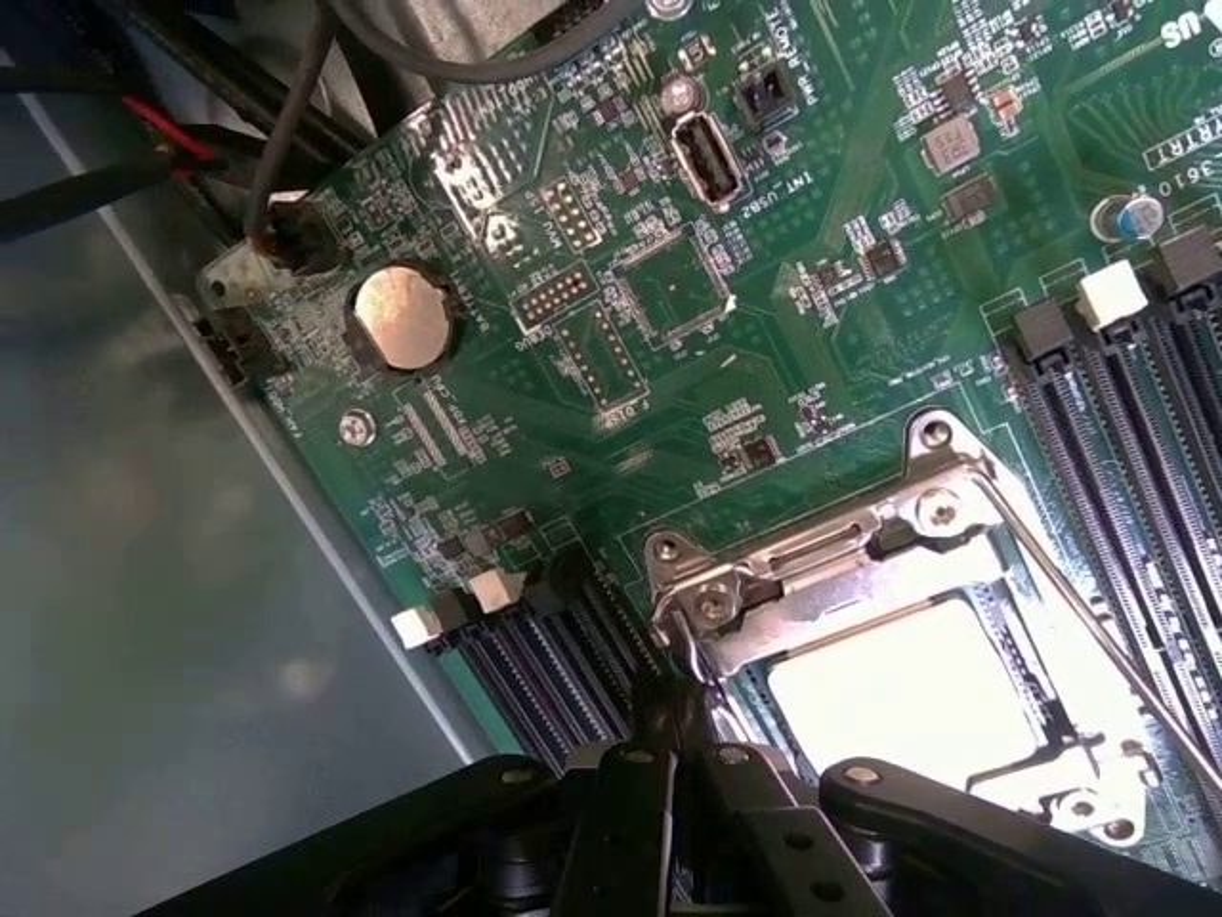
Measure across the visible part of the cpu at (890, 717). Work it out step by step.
Actual size ≈ 4.2 cm
Edge pixels: (802, 750), (1006, 674)
Size in the image = sqrt((1006 - 802)^2 + (750 - 674)^2) = 218 px
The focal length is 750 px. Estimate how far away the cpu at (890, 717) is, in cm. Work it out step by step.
Depth = focal length * actual size / size in the image = 750 * 4.2 / 218 = 14.4 cm
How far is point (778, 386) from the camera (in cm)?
14.0
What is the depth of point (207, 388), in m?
0.154
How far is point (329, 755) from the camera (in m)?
0.142
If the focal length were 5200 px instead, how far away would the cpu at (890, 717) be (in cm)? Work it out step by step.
Depth = focal length * actual size / size in the image = 5200 * 4.2 / 218 = 100.2 cm
